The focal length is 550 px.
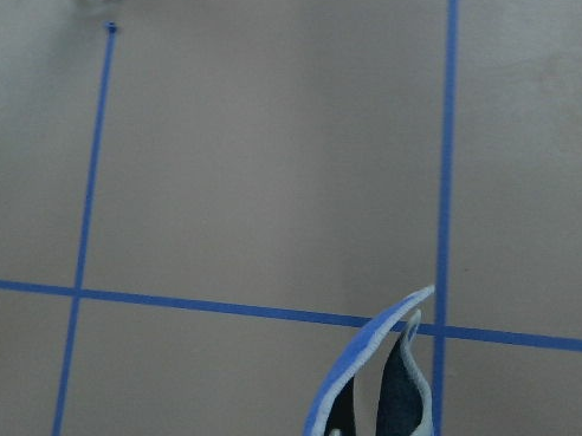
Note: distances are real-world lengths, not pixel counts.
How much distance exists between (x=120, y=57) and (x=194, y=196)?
8.19 inches

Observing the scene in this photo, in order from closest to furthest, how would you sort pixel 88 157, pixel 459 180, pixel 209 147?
pixel 459 180
pixel 209 147
pixel 88 157

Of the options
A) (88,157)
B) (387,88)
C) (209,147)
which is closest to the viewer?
(387,88)

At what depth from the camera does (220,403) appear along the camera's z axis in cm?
54.5

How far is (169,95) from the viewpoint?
0.623 m

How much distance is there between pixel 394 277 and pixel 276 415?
6.86 inches

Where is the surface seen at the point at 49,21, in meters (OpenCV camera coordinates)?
(-0.312, -0.254, 0.693)

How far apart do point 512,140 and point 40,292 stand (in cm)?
53.3

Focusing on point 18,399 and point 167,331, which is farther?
point 18,399

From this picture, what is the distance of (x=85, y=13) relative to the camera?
678 mm

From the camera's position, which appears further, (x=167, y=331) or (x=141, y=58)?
(x=141, y=58)

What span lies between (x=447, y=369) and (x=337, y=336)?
0.102m

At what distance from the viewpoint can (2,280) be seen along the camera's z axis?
0.647 m

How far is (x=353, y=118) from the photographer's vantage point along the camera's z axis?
1.826 ft

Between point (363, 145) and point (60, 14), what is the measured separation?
1.437ft

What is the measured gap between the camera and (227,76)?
0.606m

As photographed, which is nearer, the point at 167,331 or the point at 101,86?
the point at 167,331

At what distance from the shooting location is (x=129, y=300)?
0.594 metres

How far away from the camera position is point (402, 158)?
1.755ft

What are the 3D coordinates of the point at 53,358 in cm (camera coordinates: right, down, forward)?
(-26.5, 15.7, 60.8)

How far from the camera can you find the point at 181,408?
0.556 m

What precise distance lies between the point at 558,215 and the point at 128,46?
50.5cm

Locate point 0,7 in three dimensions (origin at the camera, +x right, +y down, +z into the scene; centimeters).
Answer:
(-39.2, -28.5, 72.3)
